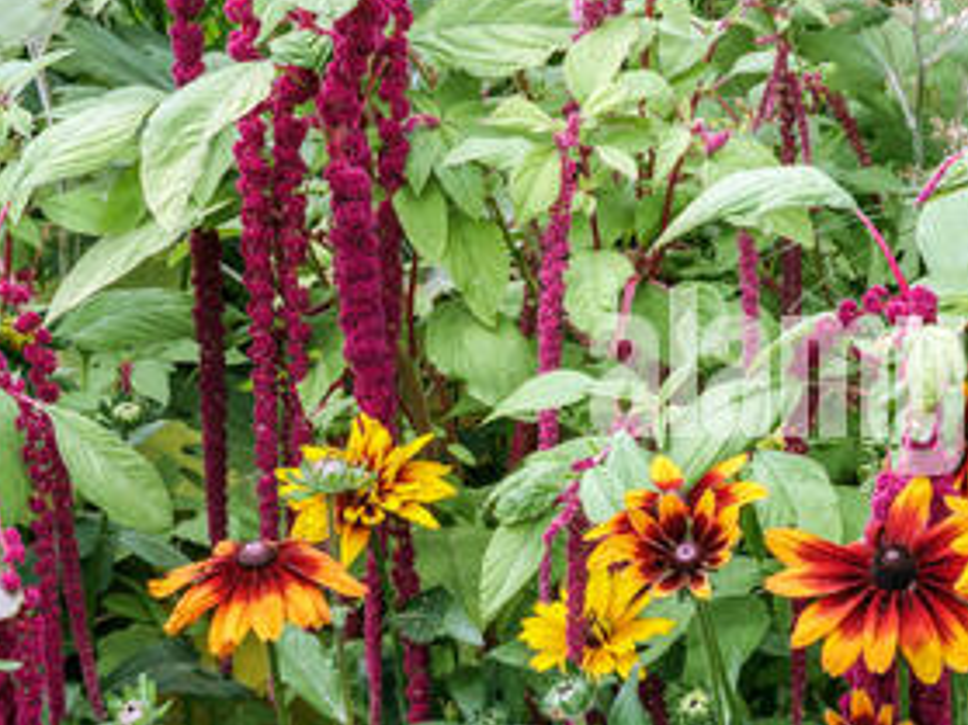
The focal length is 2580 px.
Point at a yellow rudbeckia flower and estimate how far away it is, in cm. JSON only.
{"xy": [372, 494], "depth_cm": 150.7}
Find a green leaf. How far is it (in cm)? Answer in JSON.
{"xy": [758, 199], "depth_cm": 135.9}
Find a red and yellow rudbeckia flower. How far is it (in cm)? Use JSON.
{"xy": [882, 594], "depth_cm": 131.9}
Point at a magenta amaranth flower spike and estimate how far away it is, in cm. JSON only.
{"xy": [255, 248], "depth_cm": 147.4}
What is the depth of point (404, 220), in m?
1.563
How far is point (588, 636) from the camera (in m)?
1.493
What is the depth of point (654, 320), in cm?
161.4
